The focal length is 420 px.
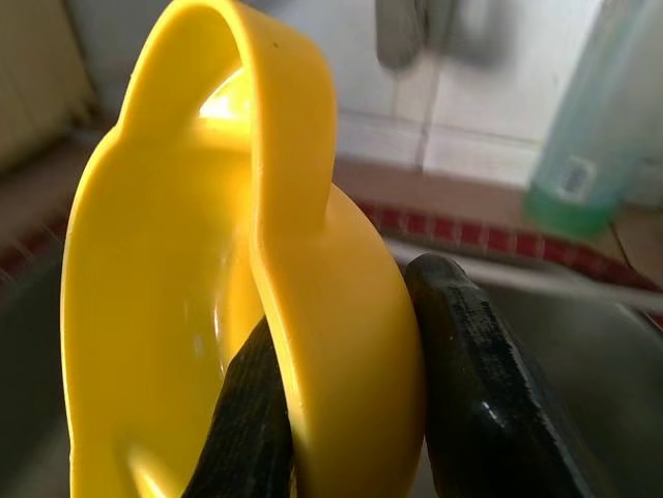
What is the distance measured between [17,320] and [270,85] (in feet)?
0.945

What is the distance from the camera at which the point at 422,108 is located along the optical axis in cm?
32.3

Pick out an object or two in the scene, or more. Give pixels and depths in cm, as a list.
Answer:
- yellow bowl (208,280): 15.3 cm

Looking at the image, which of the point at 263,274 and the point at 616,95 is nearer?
the point at 263,274

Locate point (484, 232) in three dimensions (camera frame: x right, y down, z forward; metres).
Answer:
(0.113, -0.007, 0.299)

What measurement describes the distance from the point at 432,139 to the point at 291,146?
29.5cm

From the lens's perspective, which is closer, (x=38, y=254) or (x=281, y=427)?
(x=281, y=427)

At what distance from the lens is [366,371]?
60mm

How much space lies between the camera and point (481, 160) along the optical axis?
0.336m

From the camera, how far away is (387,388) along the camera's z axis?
62 mm

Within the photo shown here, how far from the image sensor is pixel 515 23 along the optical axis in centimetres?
27.3

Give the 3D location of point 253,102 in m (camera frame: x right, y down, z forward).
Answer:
(-0.011, -0.020, 0.058)

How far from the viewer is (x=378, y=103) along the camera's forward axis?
12.89 inches

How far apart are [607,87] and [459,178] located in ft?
0.427

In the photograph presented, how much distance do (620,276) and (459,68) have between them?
18.1cm

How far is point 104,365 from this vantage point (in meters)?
0.145

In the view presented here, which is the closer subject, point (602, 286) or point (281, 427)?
point (281, 427)

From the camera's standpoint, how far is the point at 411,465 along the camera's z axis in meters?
0.066
